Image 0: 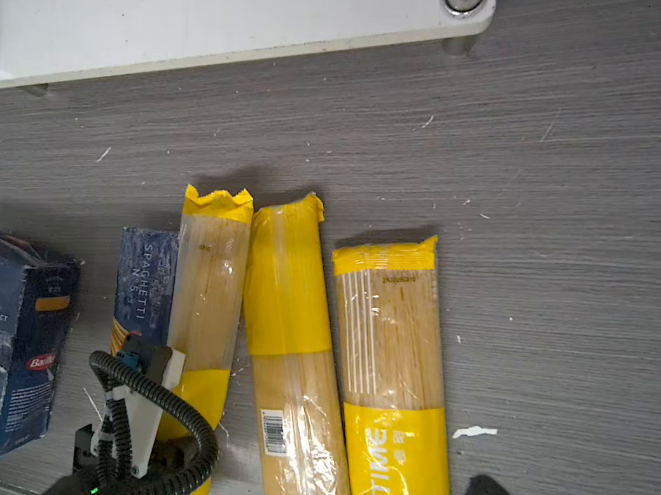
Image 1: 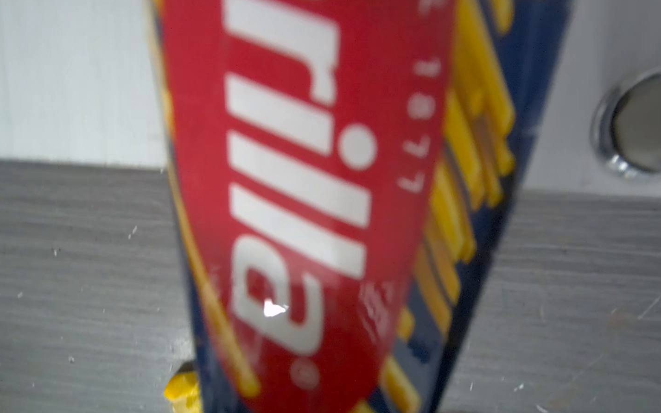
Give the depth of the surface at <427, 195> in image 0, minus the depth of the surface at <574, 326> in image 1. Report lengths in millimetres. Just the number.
212
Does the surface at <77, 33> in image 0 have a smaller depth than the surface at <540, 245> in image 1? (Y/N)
N
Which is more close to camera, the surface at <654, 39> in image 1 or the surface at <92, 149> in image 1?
surface at <654, 39> in image 1
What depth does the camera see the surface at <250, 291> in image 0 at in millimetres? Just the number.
378
